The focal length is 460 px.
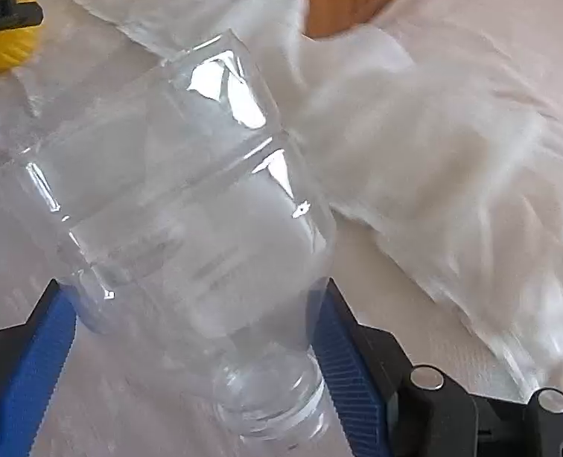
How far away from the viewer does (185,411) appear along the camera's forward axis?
0.181m

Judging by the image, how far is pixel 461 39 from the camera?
24.81 inches

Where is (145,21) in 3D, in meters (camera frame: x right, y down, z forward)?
(-0.092, -0.145, 0.288)

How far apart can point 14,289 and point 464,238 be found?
225 mm

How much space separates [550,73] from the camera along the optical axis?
0.583m

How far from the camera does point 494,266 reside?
178 millimetres

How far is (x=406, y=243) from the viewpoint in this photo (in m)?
0.193

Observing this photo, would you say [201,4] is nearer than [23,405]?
No

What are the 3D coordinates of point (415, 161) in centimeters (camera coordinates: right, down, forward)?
(6.0, -2.8, 19.7)

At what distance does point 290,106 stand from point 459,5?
0.606 metres

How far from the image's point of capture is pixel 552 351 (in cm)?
17.9

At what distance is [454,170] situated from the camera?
18.9cm

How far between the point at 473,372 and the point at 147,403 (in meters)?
0.137

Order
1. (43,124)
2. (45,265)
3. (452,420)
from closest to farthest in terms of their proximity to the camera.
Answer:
(452,420), (45,265), (43,124)

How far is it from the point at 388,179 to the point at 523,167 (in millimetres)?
63

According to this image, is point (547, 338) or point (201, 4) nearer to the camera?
point (547, 338)

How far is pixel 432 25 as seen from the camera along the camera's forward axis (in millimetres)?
649

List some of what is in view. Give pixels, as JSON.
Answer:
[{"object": "clear plastic bottle", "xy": [184, 205]}, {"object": "yellow net", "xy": [1, 48]}]
